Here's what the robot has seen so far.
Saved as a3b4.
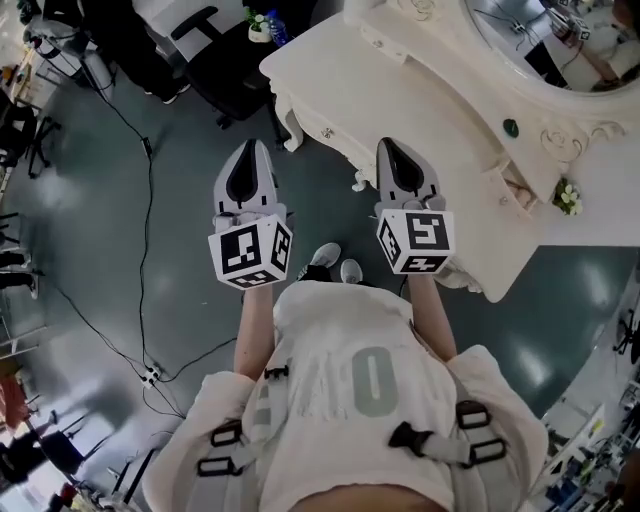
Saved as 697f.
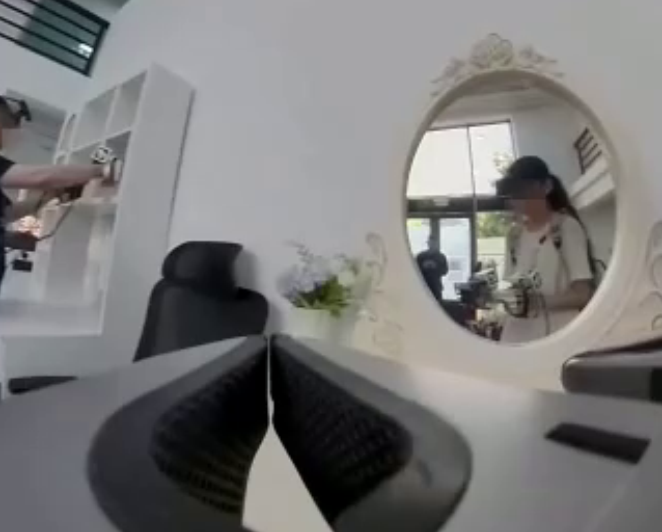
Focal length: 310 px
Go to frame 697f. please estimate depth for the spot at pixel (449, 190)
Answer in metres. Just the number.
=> 0.709
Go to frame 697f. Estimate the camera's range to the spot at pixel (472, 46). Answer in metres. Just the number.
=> 0.611
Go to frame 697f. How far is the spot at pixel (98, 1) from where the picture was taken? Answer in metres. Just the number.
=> 2.145
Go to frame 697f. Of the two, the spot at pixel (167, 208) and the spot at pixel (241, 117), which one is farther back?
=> spot at pixel (167, 208)
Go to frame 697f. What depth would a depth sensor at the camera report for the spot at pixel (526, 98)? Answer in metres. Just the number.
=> 0.627
